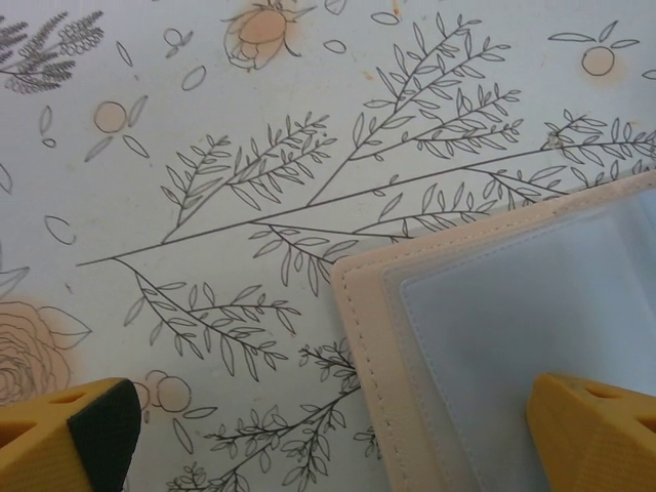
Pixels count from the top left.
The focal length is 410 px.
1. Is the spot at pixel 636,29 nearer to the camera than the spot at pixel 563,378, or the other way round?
the spot at pixel 563,378
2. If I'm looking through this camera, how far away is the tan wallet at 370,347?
0.101 m
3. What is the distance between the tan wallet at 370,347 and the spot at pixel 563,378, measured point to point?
0.043 m
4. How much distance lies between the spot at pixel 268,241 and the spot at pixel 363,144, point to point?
0.036 m
